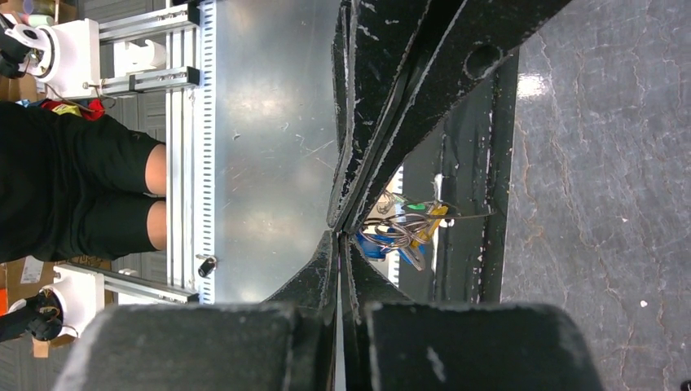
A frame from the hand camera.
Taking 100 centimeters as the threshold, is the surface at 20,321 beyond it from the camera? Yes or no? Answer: no
